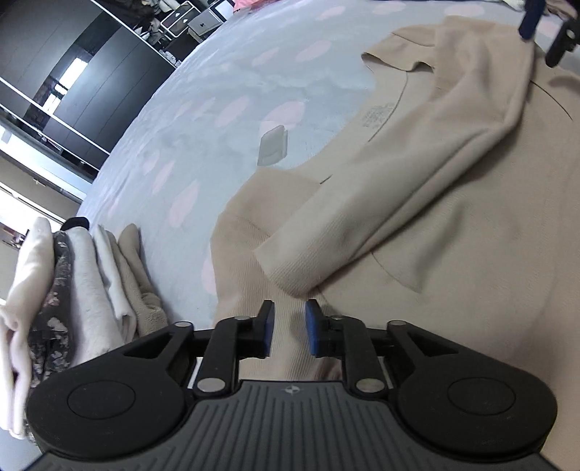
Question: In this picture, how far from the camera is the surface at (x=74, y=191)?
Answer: 1.752 metres

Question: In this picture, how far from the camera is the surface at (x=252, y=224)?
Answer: 0.234 metres

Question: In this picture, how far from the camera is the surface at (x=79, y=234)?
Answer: 0.334 metres

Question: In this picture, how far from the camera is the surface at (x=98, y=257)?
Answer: 0.308 metres

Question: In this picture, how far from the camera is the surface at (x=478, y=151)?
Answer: 0.137 metres

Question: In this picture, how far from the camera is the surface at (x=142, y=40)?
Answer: 1.525 metres

